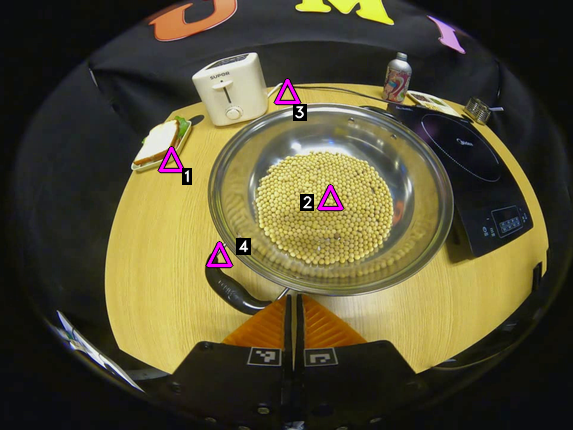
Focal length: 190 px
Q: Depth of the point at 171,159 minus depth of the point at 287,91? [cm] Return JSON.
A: {"value_cm": -10.5}
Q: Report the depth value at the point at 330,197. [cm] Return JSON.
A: {"value_cm": 23.8}
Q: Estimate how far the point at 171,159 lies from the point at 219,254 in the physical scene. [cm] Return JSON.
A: {"value_cm": 25.3}
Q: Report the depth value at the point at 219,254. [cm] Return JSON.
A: {"value_cm": 22.5}
